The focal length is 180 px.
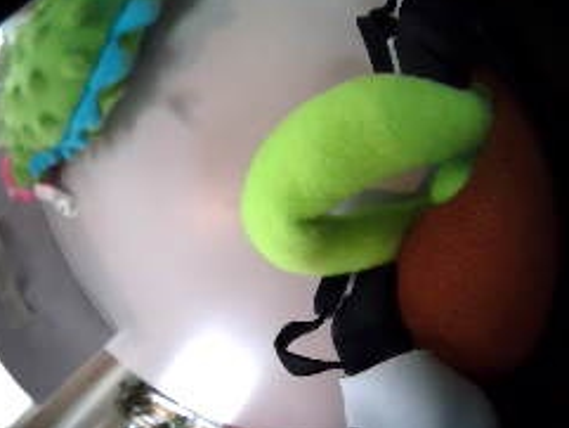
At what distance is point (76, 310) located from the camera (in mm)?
94

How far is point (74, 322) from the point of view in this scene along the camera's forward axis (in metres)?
0.086

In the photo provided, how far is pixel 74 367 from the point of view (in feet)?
0.199

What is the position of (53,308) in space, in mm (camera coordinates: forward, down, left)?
(68, 104, 223)

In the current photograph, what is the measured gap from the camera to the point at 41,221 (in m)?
0.078

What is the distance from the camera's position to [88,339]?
9.3 centimetres

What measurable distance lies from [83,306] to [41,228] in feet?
0.356

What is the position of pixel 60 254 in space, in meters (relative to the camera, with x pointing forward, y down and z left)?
(0.094, 0.045, 0.238)

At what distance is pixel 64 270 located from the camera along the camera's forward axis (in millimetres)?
95

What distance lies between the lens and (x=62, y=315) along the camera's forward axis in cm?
7.5

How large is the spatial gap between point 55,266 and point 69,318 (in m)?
0.064

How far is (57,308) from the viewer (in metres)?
0.073

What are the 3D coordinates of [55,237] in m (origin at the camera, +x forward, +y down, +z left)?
(0.092, 0.025, 0.245)

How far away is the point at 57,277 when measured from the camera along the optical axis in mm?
84
